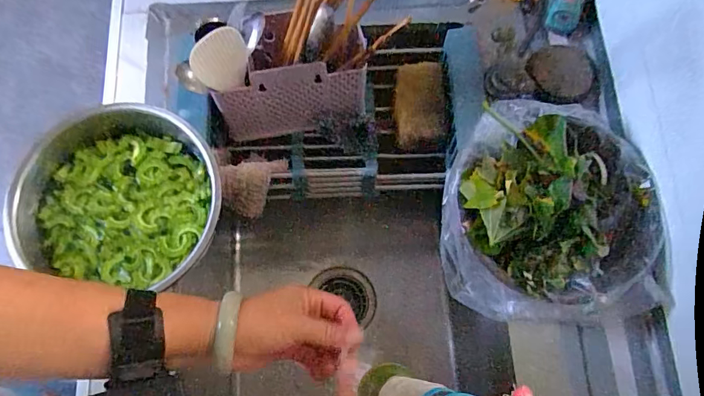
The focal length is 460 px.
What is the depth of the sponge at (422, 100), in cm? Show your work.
Edge pixels: (416, 63), (423, 146)
True span: about 11.1 cm
Apparent span = sqrt((423 - 416)^2 + (146 - 63)^2) = 83 px
Depth = focal length * true span / apparent span = 460 * 11.1 / 83 = 61.5 cm
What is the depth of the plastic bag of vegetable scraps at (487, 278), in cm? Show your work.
Edge pixels: (440, 221), (664, 223)
True span: about 24.4 cm
Apparent span = sqrt((664 - 440)^2 + (223 - 221)^2) = 224 px
Depth = focal length * true span / apparent span = 460 * 24.4 / 224 = 50.1 cm
